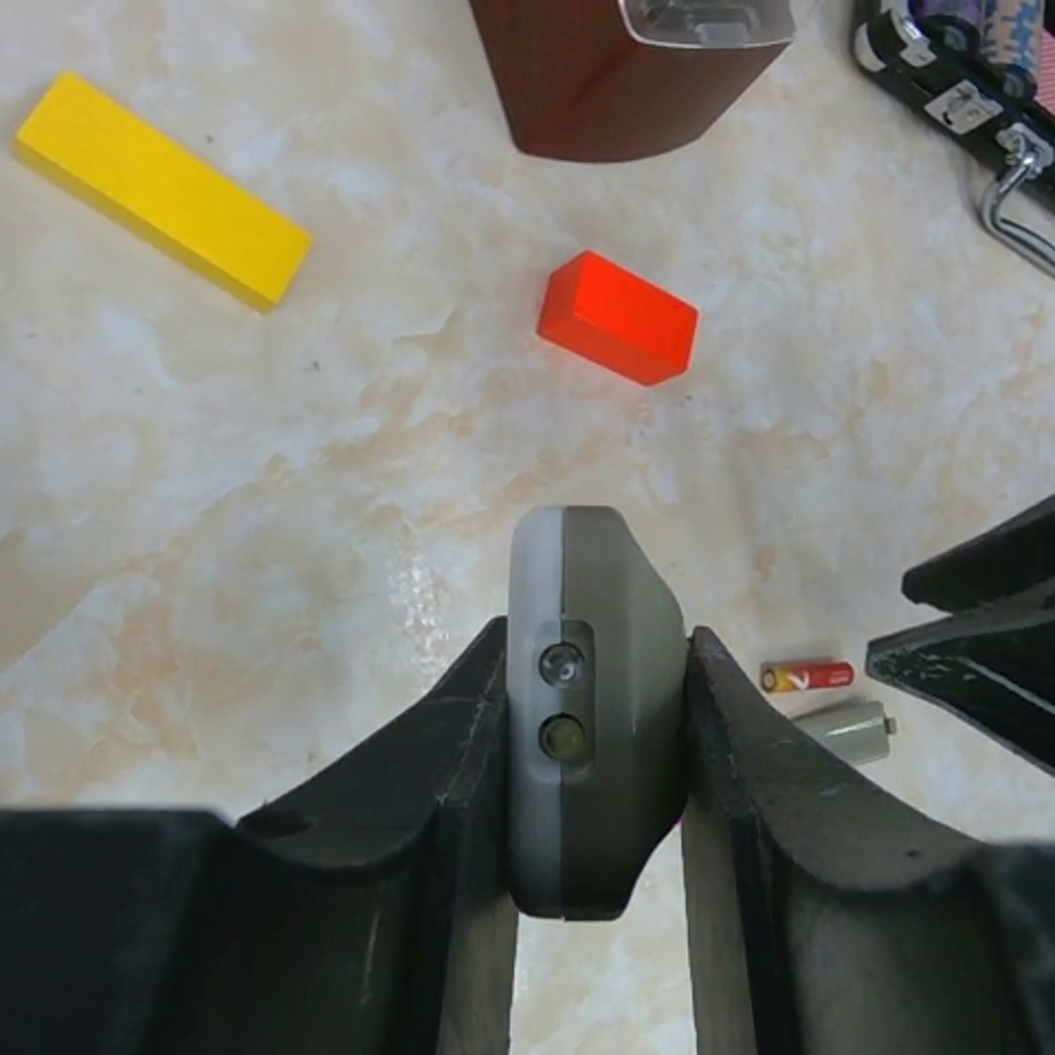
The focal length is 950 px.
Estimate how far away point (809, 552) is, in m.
0.398
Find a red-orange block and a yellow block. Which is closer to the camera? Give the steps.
Red-orange block: at (614, 317), depth: about 32.5 cm
Yellow block: at (89, 143), depth: about 25.2 cm
Comparison: 25.2 < 32.5
Closer: yellow block
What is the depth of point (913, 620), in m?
0.428
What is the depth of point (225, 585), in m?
0.270
